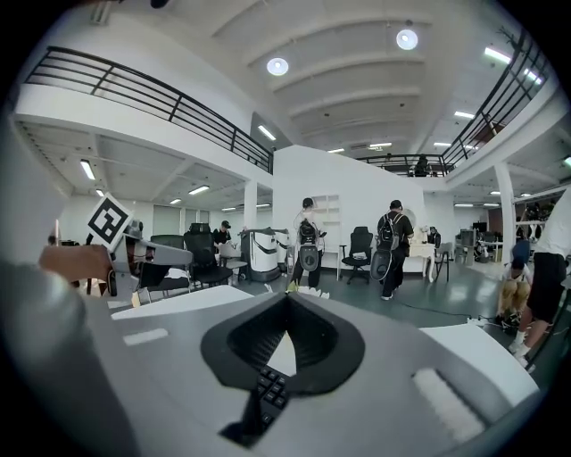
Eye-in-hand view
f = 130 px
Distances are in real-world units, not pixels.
**Question:** How far would I have to move to get from point x=254, y=201 to point x=318, y=280 in a straight line? Use a full sentence.
**Answer:** The real-world distance between point x=254, y=201 and point x=318, y=280 is approximately 2.29 metres.

**Question:** Which has the larger distance to the camera, point x=167, y=226 or point x=179, y=186? Use a full sentence.
**Answer:** Of point x=167, y=226 and point x=179, y=186, the more distant from the viewpoint is point x=167, y=226.

**Question:** How far apart are point x=277, y=238 and point x=167, y=226 in real space, point to point? Tell me briefly.
**Answer:** From point x=277, y=238 to point x=167, y=226 it is 5.11 metres.

**Question:** How far from point x=326, y=173 is point x=179, y=186? Tell me briefly.
**Answer:** The distance of point x=179, y=186 from point x=326, y=173 is about 4.30 metres.

**Question:** Which lies at the greater depth: point x=318, y=280 or point x=326, y=173? Use a full sentence.
**Answer:** Between point x=326, y=173 and point x=318, y=280, the one that lies farther from the camera is point x=326, y=173.

